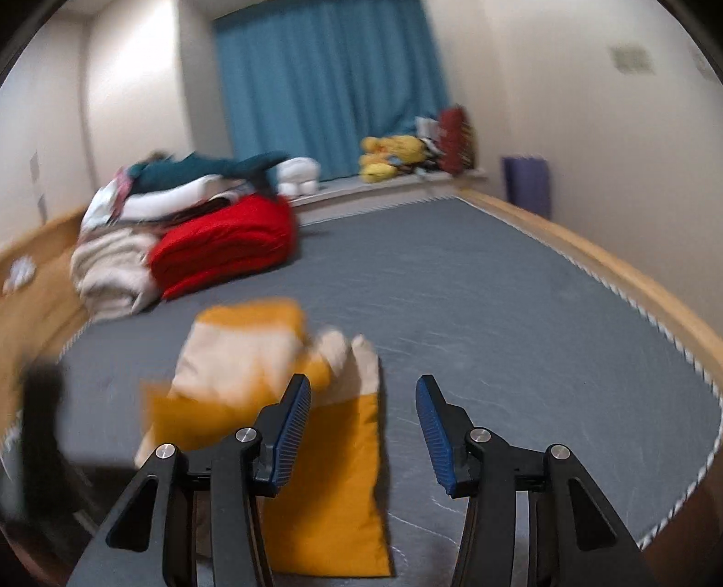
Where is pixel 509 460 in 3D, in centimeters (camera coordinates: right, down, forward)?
(4.3, 4.8, 6.3)

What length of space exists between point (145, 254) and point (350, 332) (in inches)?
37.01

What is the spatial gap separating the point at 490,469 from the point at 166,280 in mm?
1152

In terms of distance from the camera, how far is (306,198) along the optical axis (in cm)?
134.4

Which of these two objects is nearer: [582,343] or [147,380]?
[582,343]

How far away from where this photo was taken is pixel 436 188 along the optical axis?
1345 mm

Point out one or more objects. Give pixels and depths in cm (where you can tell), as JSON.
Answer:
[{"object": "grey-blue mat", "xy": [475, 288], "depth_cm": 56.9}, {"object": "wooden floor", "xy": [636, 279]}, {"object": "folded red cloth", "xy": [226, 244], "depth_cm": 86.4}]

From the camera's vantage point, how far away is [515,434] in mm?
267

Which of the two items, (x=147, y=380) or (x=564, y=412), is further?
(x=147, y=380)

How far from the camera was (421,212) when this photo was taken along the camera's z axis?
3.875ft

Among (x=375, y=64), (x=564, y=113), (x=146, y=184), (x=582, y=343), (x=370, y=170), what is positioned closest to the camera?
(x=582, y=343)

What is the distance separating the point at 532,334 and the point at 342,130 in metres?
1.869

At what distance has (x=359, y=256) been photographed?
0.871 m

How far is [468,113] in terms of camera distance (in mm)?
1150

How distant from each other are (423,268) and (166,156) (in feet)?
4.739

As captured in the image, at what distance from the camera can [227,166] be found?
953mm

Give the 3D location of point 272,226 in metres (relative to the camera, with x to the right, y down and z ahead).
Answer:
(-0.294, -0.223, 0.894)

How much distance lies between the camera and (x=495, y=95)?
1.055 meters
